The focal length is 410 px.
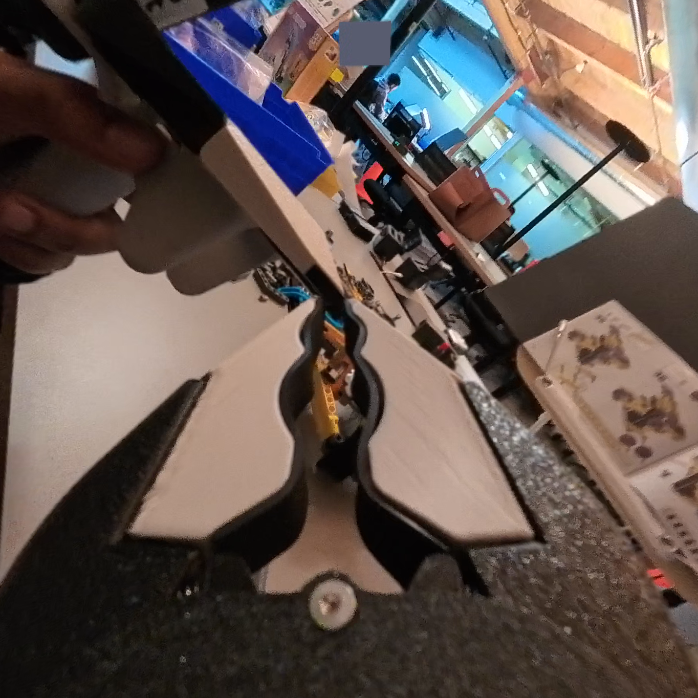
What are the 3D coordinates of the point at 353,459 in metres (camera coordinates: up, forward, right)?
(-0.083, 0.313, 0.003)

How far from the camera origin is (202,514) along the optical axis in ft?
0.219

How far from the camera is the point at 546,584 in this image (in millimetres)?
59

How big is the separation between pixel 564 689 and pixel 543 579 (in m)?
0.015

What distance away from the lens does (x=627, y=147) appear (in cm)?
295.1

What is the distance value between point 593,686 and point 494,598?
0.014m

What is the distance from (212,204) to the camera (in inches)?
5.37

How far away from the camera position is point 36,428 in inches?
8.12

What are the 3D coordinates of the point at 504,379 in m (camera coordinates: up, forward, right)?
(-0.274, 3.832, 1.415)

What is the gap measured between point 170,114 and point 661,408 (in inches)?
21.15

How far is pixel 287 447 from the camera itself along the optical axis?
79mm

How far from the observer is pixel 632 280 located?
0.543 m

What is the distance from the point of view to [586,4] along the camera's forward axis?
485.0 centimetres

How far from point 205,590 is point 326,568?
248 millimetres

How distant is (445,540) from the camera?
65 millimetres

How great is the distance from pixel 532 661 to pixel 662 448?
510 mm

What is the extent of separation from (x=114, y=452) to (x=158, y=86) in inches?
4.30

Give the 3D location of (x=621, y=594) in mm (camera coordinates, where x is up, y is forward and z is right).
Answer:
(-34, 59, 37)
